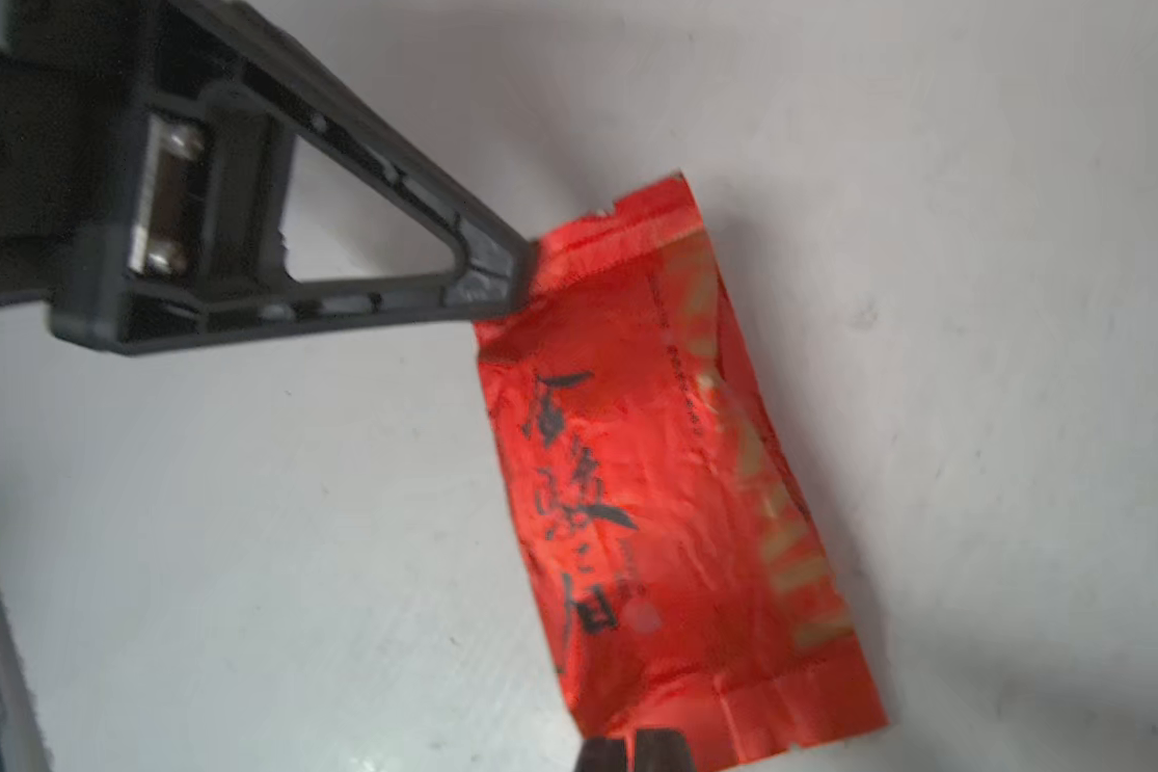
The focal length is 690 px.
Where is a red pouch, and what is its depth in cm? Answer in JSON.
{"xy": [693, 611], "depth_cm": 13.0}
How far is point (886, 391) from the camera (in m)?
0.132
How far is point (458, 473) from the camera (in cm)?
18.0
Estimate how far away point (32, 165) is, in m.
0.128
